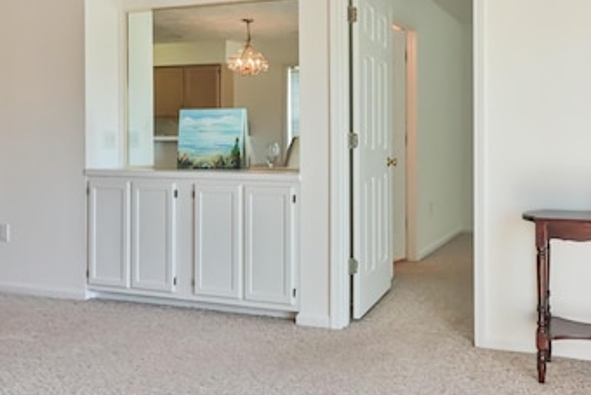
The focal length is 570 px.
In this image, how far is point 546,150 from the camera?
2.68 meters

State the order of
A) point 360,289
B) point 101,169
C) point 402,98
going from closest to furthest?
point 360,289 < point 101,169 < point 402,98

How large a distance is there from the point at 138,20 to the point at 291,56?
129cm

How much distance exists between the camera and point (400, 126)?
4944mm

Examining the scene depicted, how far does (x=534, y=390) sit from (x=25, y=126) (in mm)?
3722

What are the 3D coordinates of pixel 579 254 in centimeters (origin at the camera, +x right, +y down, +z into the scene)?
(138, 29, 264)

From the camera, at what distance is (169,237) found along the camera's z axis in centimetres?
387

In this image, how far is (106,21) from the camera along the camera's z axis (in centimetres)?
419

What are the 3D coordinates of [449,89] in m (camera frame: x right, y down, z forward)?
(1.70, -1.19, 6.11)

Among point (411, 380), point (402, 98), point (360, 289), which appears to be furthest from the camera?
point (402, 98)

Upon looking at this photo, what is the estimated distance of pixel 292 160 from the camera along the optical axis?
3784 mm

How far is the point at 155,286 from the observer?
12.9ft

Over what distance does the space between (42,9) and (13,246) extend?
5.47 ft

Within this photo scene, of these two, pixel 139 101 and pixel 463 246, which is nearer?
pixel 139 101

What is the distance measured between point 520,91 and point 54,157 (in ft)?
10.4

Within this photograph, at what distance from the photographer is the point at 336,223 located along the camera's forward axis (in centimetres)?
329

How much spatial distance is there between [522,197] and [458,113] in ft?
12.6

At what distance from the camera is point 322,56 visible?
10.6 ft

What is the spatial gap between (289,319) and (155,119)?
196 centimetres

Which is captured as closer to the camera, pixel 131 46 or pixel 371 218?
pixel 371 218

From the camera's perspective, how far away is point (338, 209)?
327 cm

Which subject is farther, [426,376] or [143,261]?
[143,261]

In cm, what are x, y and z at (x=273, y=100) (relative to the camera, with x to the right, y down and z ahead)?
(-13, -66, 393)
